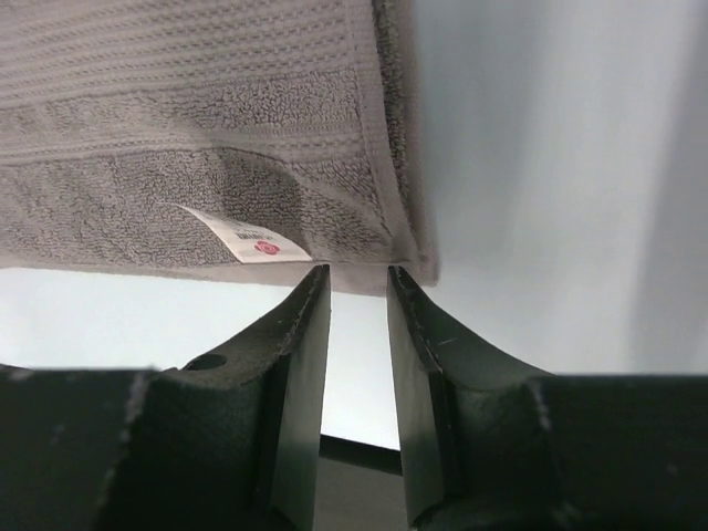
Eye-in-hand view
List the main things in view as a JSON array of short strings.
["folded towel", "tag", "white surface", "gripper fingers"]
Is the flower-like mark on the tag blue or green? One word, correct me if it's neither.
Red
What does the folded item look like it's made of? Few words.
Looped terry cloth
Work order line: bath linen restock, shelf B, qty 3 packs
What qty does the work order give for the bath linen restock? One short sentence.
The work order gives a quantity of 3 packs.
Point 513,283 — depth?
6.2 inches
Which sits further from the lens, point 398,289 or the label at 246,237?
the label at 246,237
